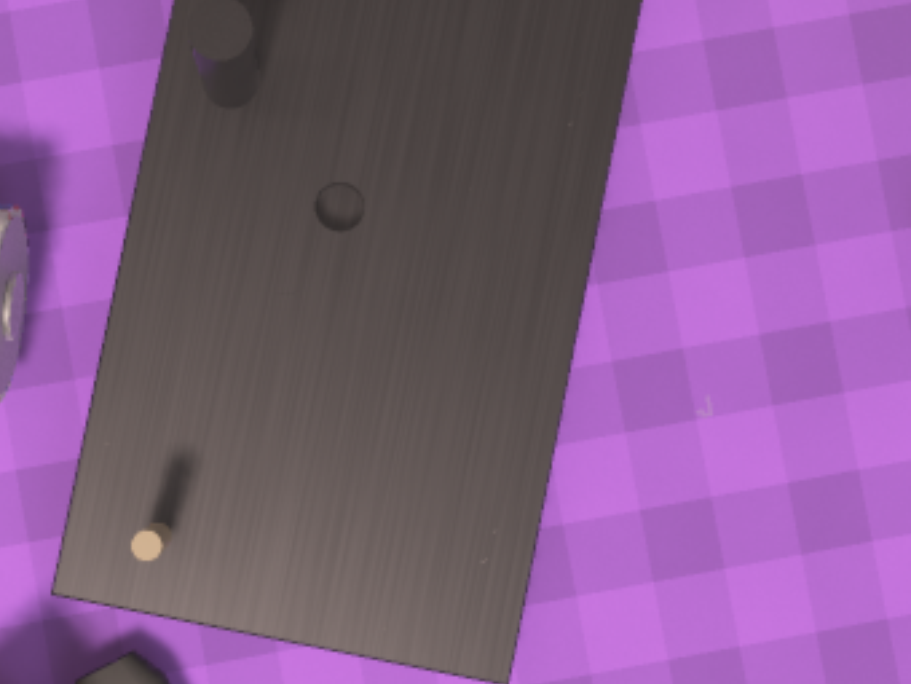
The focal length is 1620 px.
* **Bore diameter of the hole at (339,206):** 0.9 cm
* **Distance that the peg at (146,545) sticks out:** 2.0 cm
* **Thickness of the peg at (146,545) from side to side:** 0.5 cm
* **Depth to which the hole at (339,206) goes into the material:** 0.4 cm
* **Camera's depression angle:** 84 degrees
